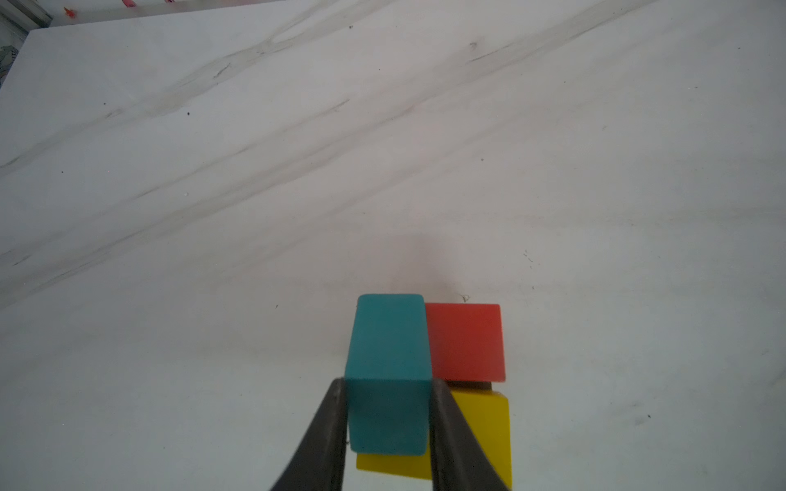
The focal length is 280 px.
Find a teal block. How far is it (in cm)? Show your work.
Location: (389, 360)
Opposite edges: (345, 373), (431, 375)
Apparent size = √((431 - 345)² + (375 - 373)²) = 86 px
Real size ≈ 2.9 cm
Distance = focal length · real size / apparent size = 280 · 2.9 / 86 = 9.4 cm
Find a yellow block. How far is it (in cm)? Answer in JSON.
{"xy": [481, 404], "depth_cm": 11.2}
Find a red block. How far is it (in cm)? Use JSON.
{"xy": [465, 326], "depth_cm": 12.1}
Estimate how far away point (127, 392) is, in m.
0.19
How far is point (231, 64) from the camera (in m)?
0.27
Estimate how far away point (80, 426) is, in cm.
18.9
